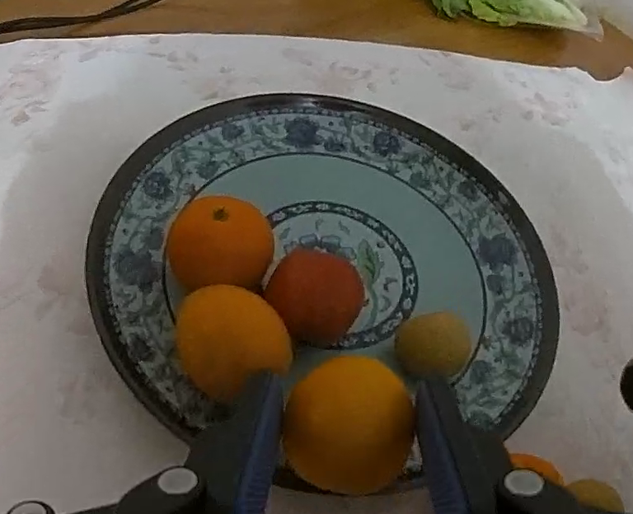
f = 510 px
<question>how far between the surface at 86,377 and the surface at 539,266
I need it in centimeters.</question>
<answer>approximately 17.5cm</answer>
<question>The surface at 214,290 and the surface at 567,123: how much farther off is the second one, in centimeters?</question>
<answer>approximately 16.2cm</answer>
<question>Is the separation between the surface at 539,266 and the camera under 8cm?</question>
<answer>no</answer>
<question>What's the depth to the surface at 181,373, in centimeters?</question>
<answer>approximately 14.9cm</answer>
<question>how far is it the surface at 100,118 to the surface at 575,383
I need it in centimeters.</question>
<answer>approximately 25.0cm</answer>
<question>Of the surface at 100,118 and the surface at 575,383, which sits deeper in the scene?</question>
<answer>the surface at 100,118</answer>
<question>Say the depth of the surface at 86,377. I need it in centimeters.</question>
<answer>approximately 14.9cm</answer>
